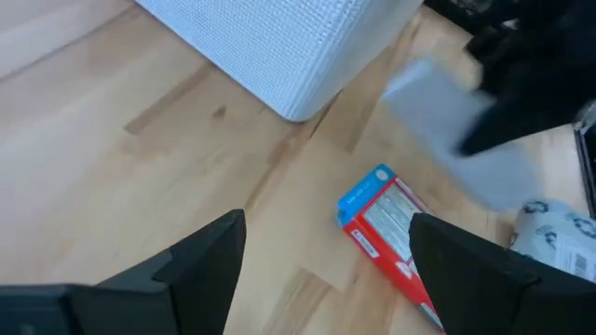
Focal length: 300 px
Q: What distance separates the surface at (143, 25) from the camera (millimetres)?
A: approx. 320 mm
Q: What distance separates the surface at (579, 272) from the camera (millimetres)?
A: approx. 270 mm
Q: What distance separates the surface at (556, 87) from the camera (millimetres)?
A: approx. 181 mm
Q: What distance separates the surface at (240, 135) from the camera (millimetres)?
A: approx. 290 mm
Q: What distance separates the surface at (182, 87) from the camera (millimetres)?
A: approx. 294 mm
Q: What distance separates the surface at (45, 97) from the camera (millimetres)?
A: approx. 242 mm
